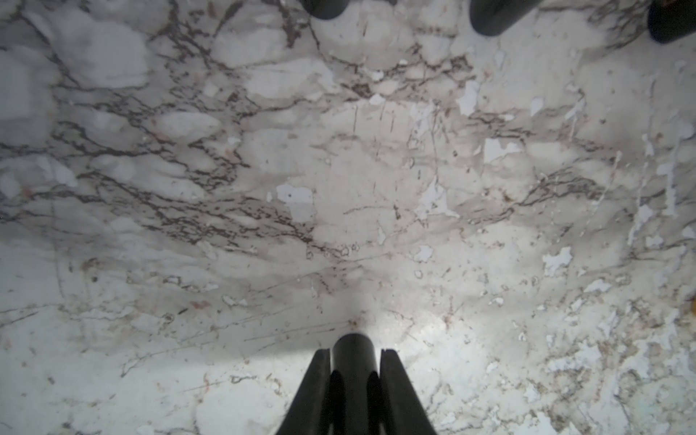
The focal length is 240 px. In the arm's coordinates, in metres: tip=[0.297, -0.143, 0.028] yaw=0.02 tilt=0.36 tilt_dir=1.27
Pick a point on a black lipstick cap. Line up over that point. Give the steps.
Black lipstick cap: at (353, 373)
Going straight down, the gripper lands at: (351, 359)
Error right in the picture ≈ -0.001 m
Error up in the picture ≈ 0.001 m
Picture right, in the arm's axes = (cos(yaw), sin(yaw)) = (cos(0.02), sin(0.02)) = (1.000, 0.020)
Picture up, in the arm's axes = (-sin(yaw), cos(yaw)) = (-0.020, 1.000)
Move = error right · picture right + error up · picture up = -0.001 · (1.000, 0.020) + 0.001 · (-0.020, 1.000) = (-0.001, 0.001) m
Goal = tip + move = (0.297, -0.143) + (-0.001, 0.001) = (0.296, -0.142) m
Distance to move = √((-0.001)² + 0.001²) = 0.001 m
Lined up before moving (within 0.02 m)? 0.001 < 0.02, so yes
